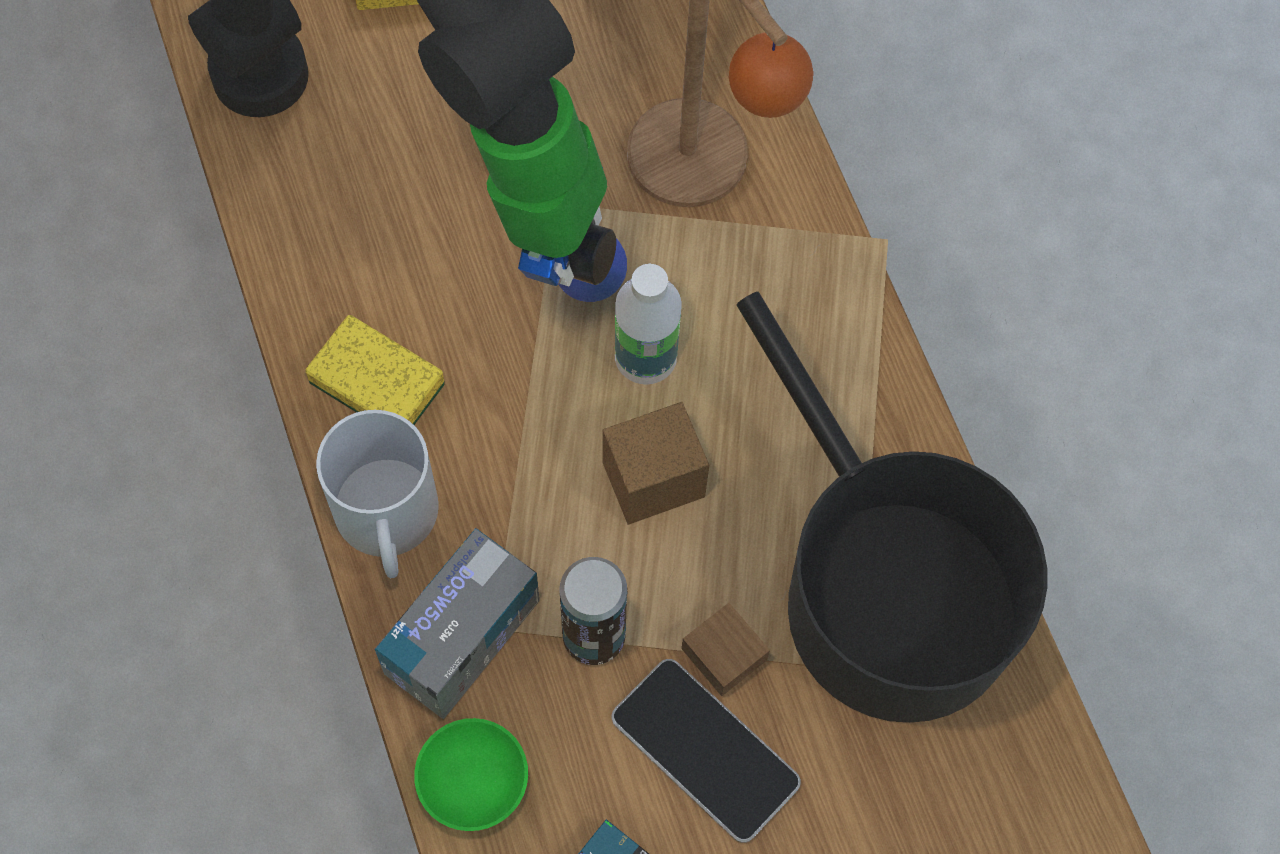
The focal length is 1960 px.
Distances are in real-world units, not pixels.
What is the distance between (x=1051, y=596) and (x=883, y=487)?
2.679 feet

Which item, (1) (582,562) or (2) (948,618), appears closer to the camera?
(1) (582,562)

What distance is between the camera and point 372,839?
7.449ft

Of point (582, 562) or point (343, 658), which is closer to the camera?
point (582, 562)

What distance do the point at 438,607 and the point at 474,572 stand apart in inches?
1.61

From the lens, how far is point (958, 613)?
1660 millimetres

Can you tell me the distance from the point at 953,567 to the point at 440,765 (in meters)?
0.465

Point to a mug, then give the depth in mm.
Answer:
[378, 478], 1699 mm

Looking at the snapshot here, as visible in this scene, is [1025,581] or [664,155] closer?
[1025,581]

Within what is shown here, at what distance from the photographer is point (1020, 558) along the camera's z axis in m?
1.619

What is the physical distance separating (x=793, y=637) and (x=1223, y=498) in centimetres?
100.8

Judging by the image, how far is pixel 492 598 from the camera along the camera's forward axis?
1580mm

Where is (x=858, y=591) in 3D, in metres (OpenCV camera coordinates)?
(0.186, 0.140, 1.665)

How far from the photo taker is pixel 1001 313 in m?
2.544

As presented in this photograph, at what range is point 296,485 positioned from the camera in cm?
243.5

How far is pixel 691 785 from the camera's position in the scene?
1598mm

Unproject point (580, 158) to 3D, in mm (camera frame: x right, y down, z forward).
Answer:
(-41, -186, 1356)

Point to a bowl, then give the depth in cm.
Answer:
(471, 774), 160.2 cm

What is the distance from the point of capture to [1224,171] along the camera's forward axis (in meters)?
2.631
